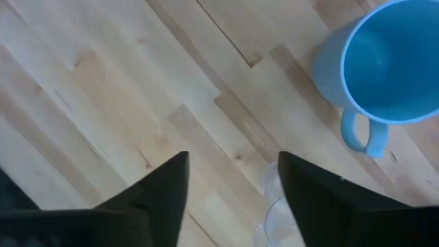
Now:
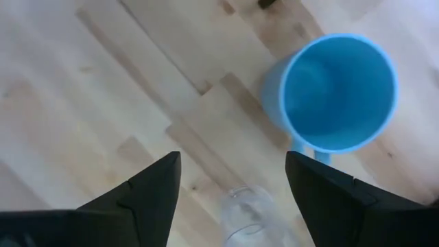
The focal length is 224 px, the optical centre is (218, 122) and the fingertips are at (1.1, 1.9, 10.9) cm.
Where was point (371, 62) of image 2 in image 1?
out of view
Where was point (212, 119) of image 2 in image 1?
[260, 90]
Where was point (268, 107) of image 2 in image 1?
[320, 79]
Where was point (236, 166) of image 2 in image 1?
[281, 138]
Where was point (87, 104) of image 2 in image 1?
[143, 74]
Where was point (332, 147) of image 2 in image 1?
[393, 117]
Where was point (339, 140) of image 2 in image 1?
[401, 112]
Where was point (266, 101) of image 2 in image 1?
[318, 72]
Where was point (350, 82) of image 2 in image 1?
[416, 53]
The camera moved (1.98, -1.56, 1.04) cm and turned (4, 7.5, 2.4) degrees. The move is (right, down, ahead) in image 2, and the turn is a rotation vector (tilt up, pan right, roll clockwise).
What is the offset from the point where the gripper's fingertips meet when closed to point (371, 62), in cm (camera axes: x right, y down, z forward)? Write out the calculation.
In image 1: out of view, so can't triangulate
Depth by eye ≈ 16.8 cm
Right of the camera ≈ 11.7 cm
Down from the camera ≈ -4.6 cm
From the fingertips = (right, down, depth) - fingertips = (11.7, -4.6, 16.8) - (1.1, 1.9, 10.9) = (10.6, -6.5, 5.9) cm
Between the fingers? no
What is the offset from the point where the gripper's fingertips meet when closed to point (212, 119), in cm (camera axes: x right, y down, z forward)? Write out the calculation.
In image 1: (260, 90)
Lens distortion: small
Corrected for the turn = (260, 90) rotated by (-4, -7.5, -2.4) degrees = (229, 105)
Parallax in x = 229 - 212 = 17 px
Pixels from centre = 229 - 218 = 11 px
Depth = (focal length · move right - pixels from centre · move ahead) / parallax = (224 · 1.98 - 11 · 1.04) / 17 = (443.52 - 11.44) / 17 = 432.08 / 17 = 25.4 cm
Right of the camera = (x - centre x) · depth / focal length = (212 - 218) · 25.4 / 224 = -0.7 cm
Down from the camera = (y - centre y) · depth / focal length = (119 - 122) · 25.4 / 224 = -0.3 cm
From the fingertips = (right, down, depth) - fingertips = (-0.7, -0.3, 25.4) - (1.1, 1.9, 10.9) = (-1.8, -2.2, 14.5) cm
Between the fingers? no
